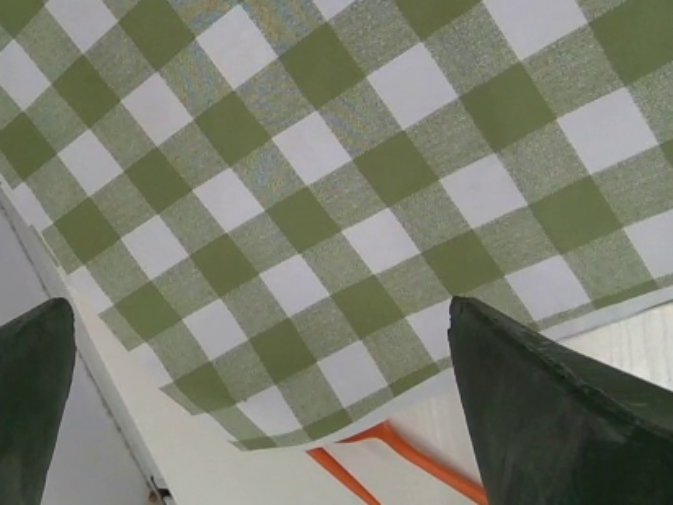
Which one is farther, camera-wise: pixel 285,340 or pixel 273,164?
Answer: Pixel 285,340, it's more distant.
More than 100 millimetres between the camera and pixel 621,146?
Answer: yes
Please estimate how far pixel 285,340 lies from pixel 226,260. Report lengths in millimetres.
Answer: The distance is about 50 millimetres.
